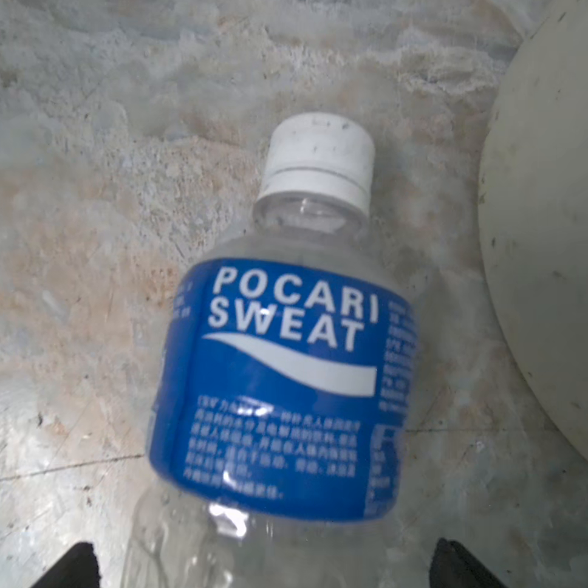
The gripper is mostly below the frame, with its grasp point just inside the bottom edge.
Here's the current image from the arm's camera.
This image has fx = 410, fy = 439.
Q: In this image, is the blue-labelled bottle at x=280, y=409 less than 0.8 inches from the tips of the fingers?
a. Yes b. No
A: b
